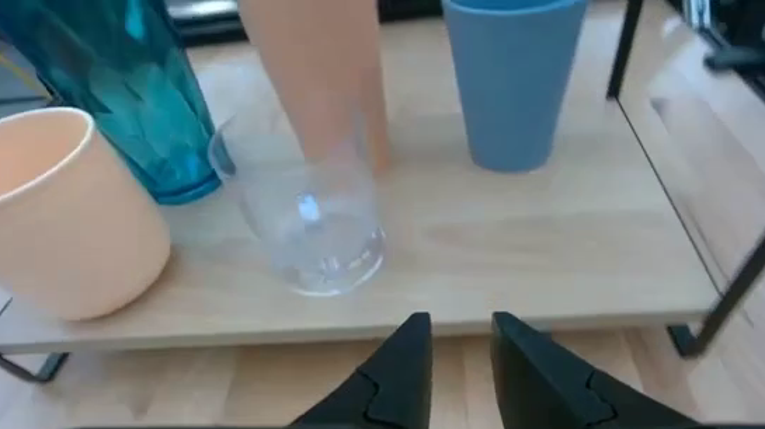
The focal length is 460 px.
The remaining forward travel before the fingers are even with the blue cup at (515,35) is 15.4 centimetres.
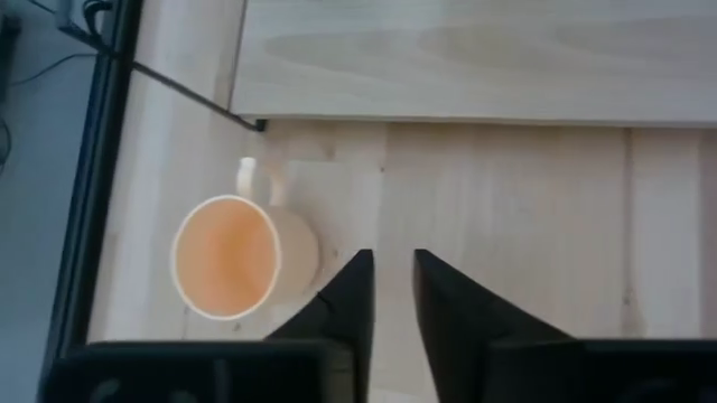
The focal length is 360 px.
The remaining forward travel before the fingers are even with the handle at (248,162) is 17.1 centimetres.
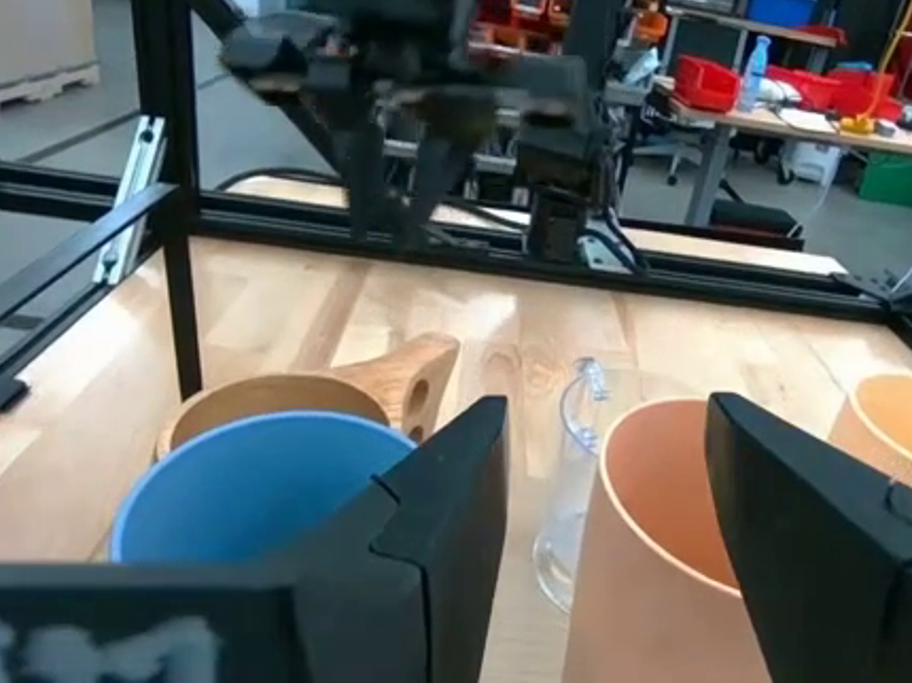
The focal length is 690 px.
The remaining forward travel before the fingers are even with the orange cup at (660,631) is 2.7 centimetres.
